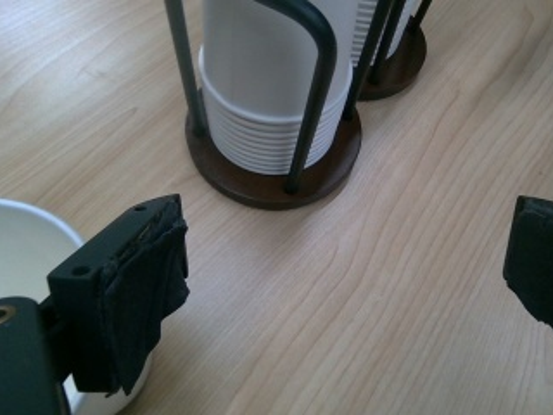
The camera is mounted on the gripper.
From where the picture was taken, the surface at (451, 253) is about 8 inches away.
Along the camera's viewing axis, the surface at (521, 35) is 12 inches out.
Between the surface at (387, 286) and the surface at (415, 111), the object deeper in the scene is the surface at (415, 111).
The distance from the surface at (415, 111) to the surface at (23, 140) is 10 inches.
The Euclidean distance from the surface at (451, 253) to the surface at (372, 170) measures 3 inches.
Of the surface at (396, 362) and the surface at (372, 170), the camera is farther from the surface at (372, 170).
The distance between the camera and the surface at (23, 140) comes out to 9 inches.
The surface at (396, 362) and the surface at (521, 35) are 11 inches apart.
